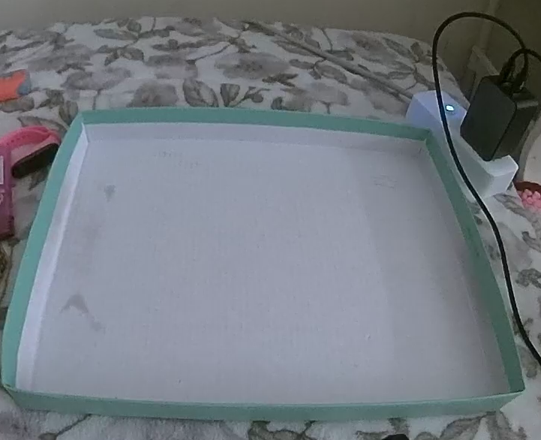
I'd like to know the distance between the surface at <500, 61> and the surface at <449, 327>. (Unit: millimetres) No need to be exact. -> 471
what is distance between the surface at <450, 79> and the surface at <54, 357>
(Unit: millimetres) No need to be exact. -> 523
How far off is the surface at <500, 61> from whoever took this picture in millimetres? No need to be exact. -> 578
